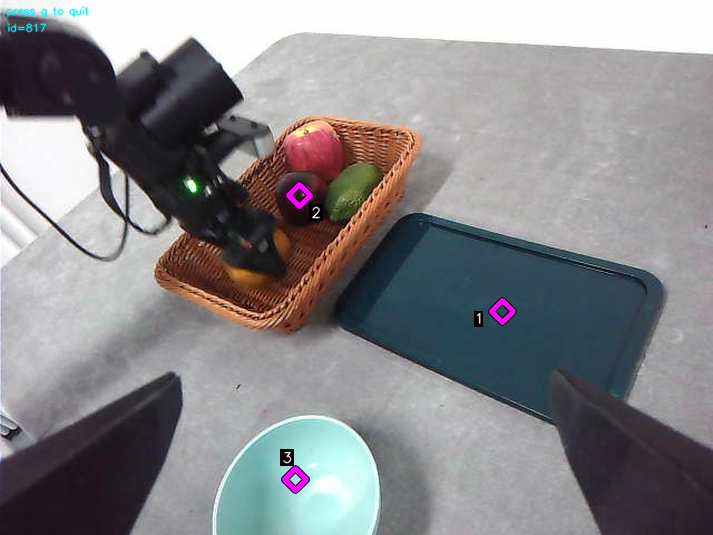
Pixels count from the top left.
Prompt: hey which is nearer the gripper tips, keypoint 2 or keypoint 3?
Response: Keypoint 3.

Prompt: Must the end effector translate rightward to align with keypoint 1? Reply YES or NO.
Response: YES.

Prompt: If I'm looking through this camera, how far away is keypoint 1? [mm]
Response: Approximately 454 mm.

